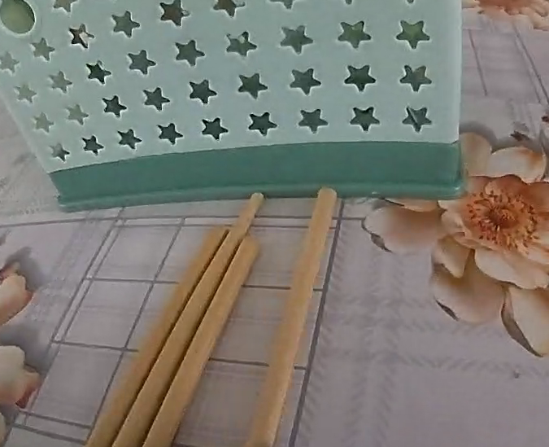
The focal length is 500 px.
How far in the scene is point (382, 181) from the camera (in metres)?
0.191

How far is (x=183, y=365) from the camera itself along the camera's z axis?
0.482ft

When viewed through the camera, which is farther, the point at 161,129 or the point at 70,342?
the point at 161,129

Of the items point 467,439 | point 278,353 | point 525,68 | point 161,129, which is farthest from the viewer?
point 525,68

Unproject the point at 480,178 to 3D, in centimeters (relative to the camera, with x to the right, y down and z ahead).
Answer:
(8.3, -2.2, 19.4)

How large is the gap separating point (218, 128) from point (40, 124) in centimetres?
8.1

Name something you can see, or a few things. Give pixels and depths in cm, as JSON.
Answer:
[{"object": "single chopstick", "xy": [290, 321], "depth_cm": 15.5}]

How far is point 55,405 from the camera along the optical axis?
15.0 cm

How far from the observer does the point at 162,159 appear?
0.671 feet

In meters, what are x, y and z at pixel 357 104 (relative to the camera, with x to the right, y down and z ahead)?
(0.029, -0.043, 0.172)

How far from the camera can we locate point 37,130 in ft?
0.669

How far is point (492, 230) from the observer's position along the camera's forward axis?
17.2 centimetres

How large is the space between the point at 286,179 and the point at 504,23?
0.237 metres

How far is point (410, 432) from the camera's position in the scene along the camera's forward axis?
12.3cm

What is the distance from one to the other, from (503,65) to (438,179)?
136mm

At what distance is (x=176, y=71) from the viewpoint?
17.5 centimetres

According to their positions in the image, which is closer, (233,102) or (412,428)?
(412,428)

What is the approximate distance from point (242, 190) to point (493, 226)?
9.9cm
